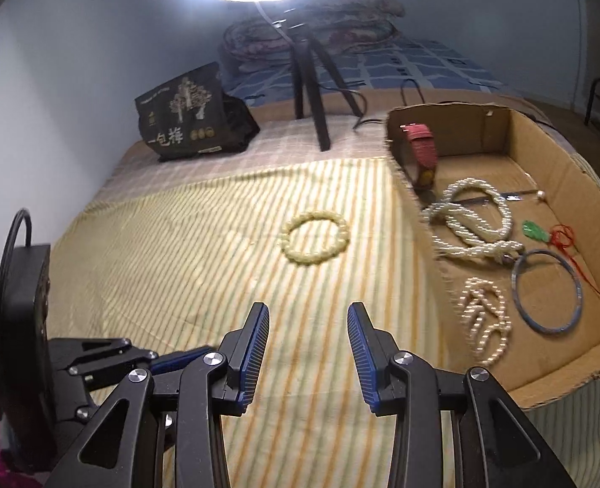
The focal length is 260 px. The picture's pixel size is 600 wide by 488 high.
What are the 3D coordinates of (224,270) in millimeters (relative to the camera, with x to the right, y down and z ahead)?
(-67, 23, 223)

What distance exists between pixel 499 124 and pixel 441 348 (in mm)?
248

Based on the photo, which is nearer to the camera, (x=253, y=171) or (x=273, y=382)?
(x=273, y=382)

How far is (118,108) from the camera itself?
0.500 meters

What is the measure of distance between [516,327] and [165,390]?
0.190 meters

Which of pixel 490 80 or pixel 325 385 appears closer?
pixel 325 385

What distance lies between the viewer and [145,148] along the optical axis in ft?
1.773

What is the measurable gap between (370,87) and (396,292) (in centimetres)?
50.0

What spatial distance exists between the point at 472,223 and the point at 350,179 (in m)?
0.131

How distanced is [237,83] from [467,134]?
35.79 inches

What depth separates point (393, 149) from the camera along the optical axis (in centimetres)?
24.1

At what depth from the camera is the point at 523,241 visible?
0.155 m

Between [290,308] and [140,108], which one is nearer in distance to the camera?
[290,308]

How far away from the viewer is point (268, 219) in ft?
0.822

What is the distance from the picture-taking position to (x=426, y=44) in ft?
2.803

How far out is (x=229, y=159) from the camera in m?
0.365

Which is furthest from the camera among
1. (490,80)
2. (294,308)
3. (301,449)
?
(490,80)

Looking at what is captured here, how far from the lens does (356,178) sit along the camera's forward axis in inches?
10.17

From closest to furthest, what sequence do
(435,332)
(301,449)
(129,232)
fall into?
(301,449)
(435,332)
(129,232)

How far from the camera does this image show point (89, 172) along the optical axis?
1.489 ft

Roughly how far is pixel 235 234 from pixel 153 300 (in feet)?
0.353

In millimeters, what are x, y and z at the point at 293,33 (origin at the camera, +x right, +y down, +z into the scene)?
(-10, -270, 254)

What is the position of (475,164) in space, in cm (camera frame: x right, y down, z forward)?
(18.7, -8.5, 22.2)
